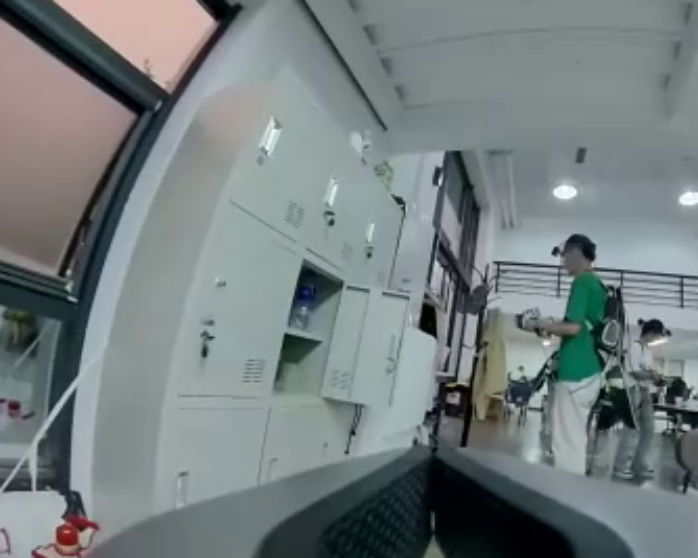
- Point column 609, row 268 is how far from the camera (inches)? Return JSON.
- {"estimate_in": 189.3}
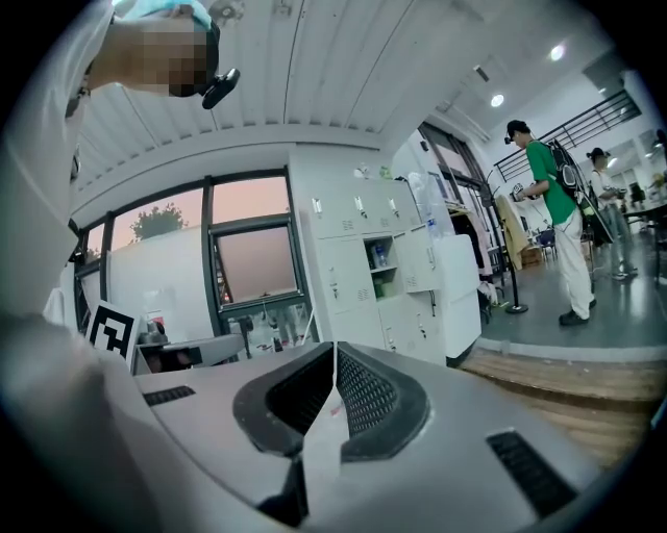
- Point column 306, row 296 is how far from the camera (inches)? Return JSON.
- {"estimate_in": 59.8}
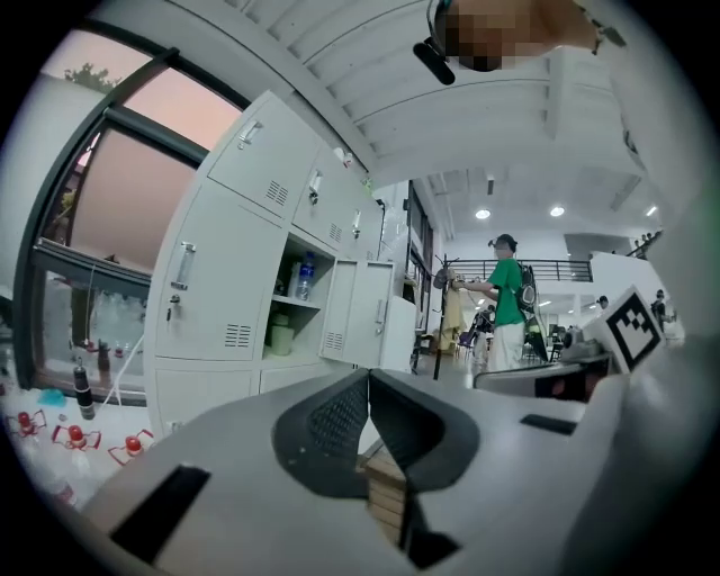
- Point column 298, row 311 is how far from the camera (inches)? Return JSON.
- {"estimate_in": 31.5}
